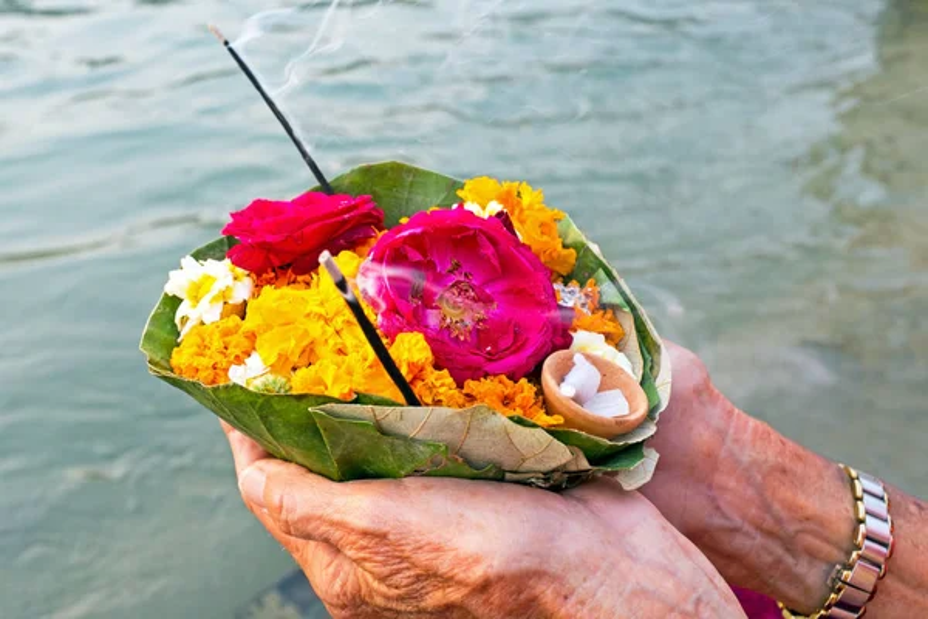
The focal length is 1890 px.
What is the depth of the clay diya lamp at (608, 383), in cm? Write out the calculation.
Edge pixels: (543, 395), (646, 396)
Real size ≈ 3.5 cm
Size in pixels = √((646 - 543)² + (396 - 395)²) = 103 px
Distance = focal length × real size / size in pixels = 1890 × 3.5 / 103 = 64.2 cm
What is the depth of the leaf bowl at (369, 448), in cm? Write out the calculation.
Edge pixels: (168, 295), (622, 449)
Real size ≈ 16.0 cm
Size in pixels = √((622 - 168)² + (449 - 295)²) = 479 px
Distance = focal length × real size / size in pixels = 1890 × 16.0 / 479 = 63.1 cm
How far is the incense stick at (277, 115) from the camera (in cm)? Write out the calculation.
Edge pixels: (214, 26), (332, 193)
Real size ≈ 7.4 cm
Size in pixels = √((332 - 214)² + (193 - 26)²) = 204 px
Distance = focal length × real size / size in pixels = 1890 × 7.4 / 204 = 68.6 cm
